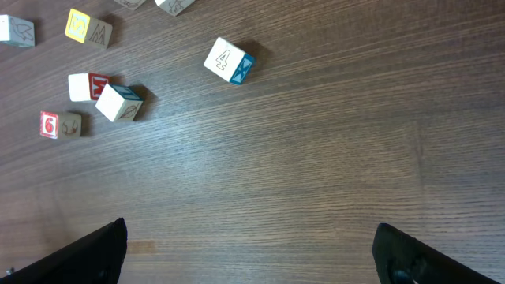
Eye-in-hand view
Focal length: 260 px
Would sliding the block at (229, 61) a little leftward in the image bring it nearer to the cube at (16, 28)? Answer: Yes.
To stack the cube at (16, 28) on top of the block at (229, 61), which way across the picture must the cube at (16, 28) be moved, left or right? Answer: Right.
